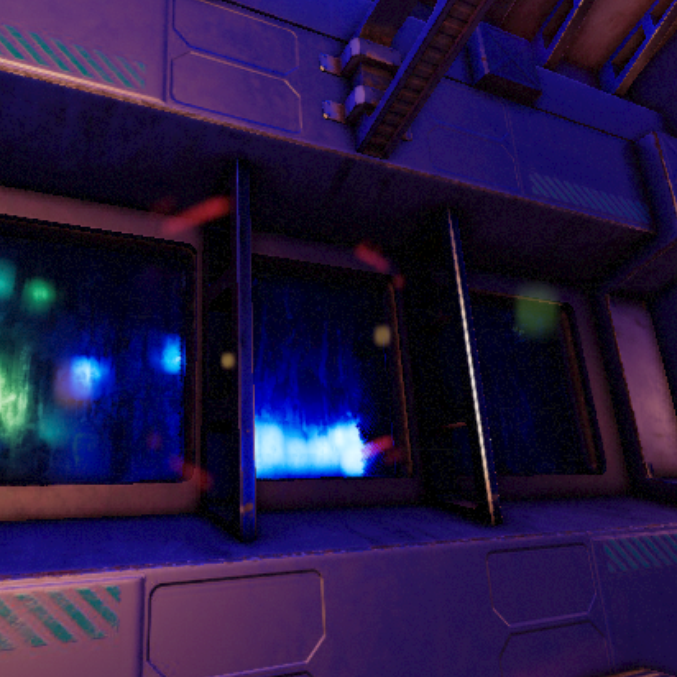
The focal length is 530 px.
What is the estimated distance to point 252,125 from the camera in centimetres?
223

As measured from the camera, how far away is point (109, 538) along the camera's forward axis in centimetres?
174

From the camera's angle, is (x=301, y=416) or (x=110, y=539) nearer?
(x=110, y=539)

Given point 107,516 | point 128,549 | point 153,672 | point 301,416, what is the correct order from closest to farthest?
point 153,672 < point 128,549 < point 107,516 < point 301,416

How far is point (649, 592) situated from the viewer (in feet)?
8.16

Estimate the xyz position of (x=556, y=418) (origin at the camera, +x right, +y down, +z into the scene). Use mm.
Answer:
(1408, 528, 3577)

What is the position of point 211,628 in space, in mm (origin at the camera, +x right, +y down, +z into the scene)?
(-396, 893, 1567)

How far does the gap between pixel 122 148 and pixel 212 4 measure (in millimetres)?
791

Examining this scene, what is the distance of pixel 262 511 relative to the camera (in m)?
2.25

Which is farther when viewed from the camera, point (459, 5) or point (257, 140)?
point (257, 140)

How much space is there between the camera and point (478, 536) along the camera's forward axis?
217 cm

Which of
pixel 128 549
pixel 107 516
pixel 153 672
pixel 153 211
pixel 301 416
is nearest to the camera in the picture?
pixel 153 672

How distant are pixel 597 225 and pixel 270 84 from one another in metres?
2.09

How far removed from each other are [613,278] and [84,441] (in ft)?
11.1

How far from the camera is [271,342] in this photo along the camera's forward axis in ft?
9.05

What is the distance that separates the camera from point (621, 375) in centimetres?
357

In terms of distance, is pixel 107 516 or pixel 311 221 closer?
pixel 107 516

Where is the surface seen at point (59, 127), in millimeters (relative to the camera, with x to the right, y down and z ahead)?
(-1110, -836, 2013)

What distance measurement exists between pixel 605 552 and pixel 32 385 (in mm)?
2624

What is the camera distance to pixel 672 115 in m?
3.89

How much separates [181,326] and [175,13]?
4.47 feet

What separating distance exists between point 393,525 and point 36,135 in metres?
2.16

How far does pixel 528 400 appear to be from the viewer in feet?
11.5
